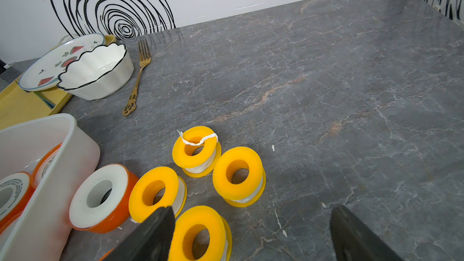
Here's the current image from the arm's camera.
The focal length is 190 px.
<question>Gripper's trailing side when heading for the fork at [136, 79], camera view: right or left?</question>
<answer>right</answer>
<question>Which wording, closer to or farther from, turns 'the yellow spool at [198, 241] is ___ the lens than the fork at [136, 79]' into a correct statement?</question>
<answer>closer to</answer>
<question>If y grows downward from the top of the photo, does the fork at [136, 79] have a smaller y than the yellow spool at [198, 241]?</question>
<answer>yes</answer>
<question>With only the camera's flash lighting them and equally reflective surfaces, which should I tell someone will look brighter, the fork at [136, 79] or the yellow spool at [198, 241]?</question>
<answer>the yellow spool</answer>
